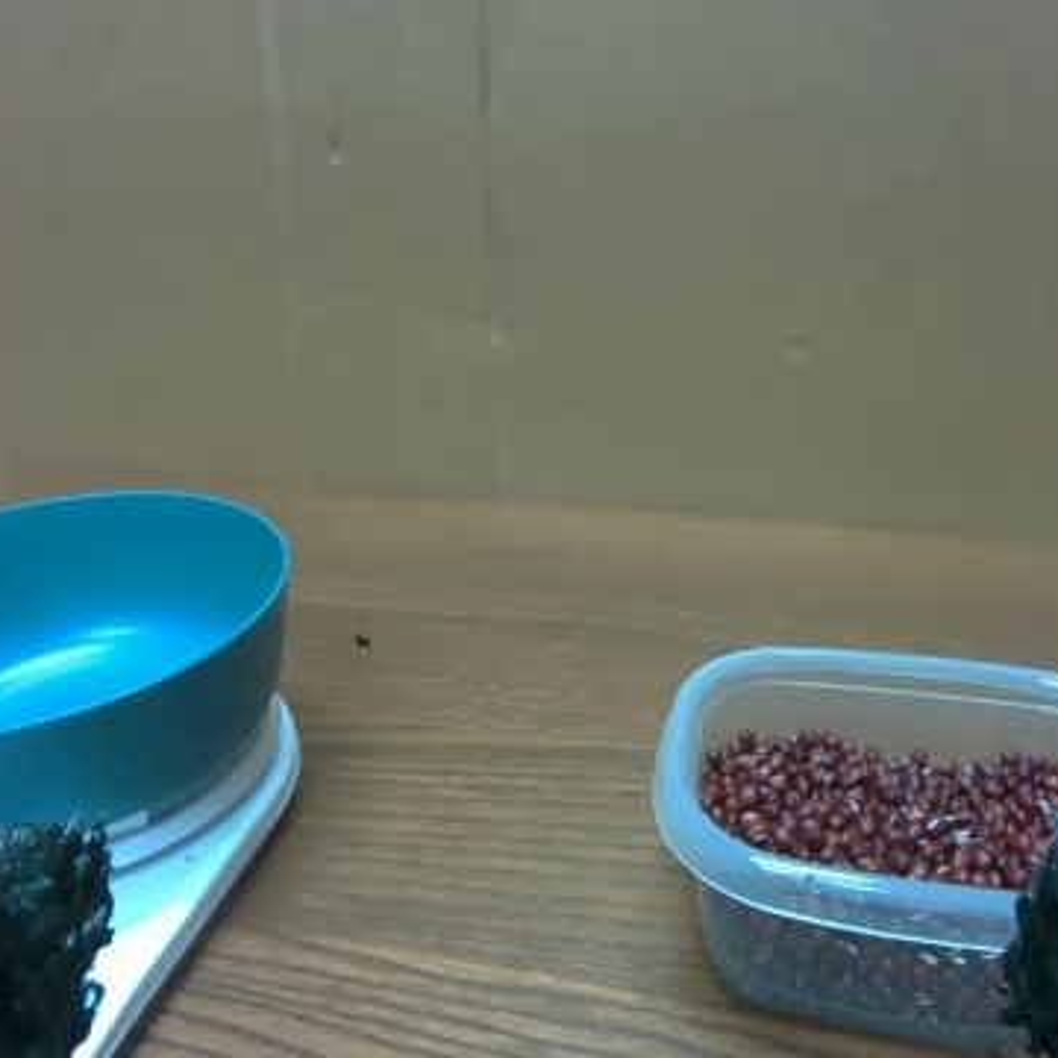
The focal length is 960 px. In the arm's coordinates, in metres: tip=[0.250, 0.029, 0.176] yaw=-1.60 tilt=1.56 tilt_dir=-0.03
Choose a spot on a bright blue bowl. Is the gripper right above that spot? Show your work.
Bright blue bowl: pixel (13, 674)
Where the gripper would land: below the picture
Error right in the picture ≈ -0.227 m
Error up in the picture ≈ 0.243 m
Picture right, in the arm's axes = (cos(yaw), sin(yaw)) = (cos(-1.60), sin(-1.60)) = (-0.029, -1.000)
Picture up, in the arm's axes = (-sin(yaw), cos(yaw)) = (1.000, -0.029)
Move = error right × picture right + error up × picture up = -0.227 × (-0.029, -1.000) + 0.243 × (1.000, -0.029) = (0.250, 0.220) m
Goal = tip + move = (0.250, 0.029) + (0.250, 0.220) = (0.500, 0.249) m
Length of the move = √(0.250² + 0.220²) = 0.333 m
Lined up (within 0.02 m)? 0.333 ≥ 0.02, so no
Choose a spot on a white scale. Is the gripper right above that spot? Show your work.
White scale: pixel (183, 853)
Where the gripper would land: below the picture
Error right in the picture ≈ -0.133 m
Error up in the picture ≈ 0.170 m
Picture right, in the arm's axes = (cos(yaw), sin(yaw)) = (cos(-1.60), sin(-1.60)) = (-0.029, -1.000)
Picture up, in the arm's axes = (-sin(yaw), cos(yaw)) = (1.000, -0.029)
Move = error right × picture right + error up × picture up = -0.133 × (-0.029, -1.000) + 0.170 × (1.000, -0.029) = (0.174, 0.128) m
Goal = tip + move = (0.250, 0.029) + (0.174, 0.128) = (0.424, 0.157) m
Length of the move = √(0.174² + 0.128²) = 0.216 m
Lined up (within 0.02 m)? 0.216 ≥ 0.02, so no
